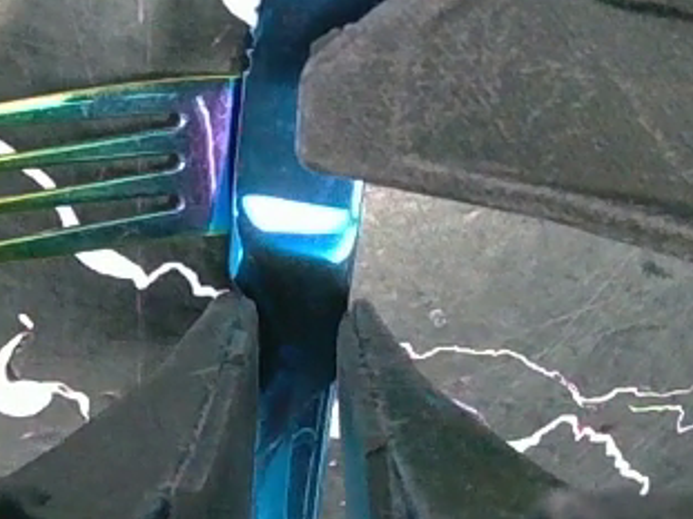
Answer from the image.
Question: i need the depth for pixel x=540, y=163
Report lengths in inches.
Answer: 3.8 in

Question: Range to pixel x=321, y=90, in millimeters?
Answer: 103 mm

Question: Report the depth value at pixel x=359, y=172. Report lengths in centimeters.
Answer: 10.5 cm

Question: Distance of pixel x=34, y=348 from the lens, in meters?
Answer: 0.144 m

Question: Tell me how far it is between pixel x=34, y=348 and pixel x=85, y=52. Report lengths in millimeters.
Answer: 45 mm

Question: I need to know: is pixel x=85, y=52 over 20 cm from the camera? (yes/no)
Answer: No

